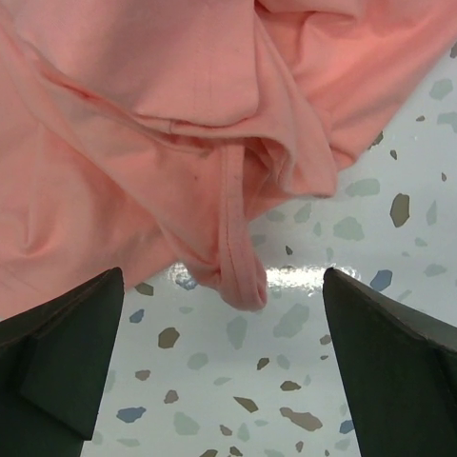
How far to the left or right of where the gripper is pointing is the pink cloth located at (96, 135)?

Left by 6 cm

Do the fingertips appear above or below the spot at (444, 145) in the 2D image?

Below

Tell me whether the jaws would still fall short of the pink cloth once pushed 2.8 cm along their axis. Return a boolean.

True

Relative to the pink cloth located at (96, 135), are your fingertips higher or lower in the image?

Lower

